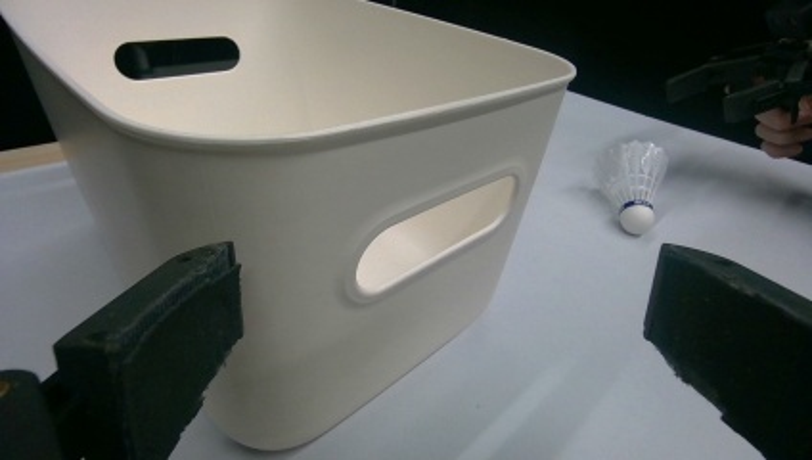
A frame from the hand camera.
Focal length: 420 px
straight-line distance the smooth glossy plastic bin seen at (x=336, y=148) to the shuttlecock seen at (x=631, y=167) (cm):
33.9
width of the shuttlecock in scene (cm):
4.9
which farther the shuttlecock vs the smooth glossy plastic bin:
shuttlecock
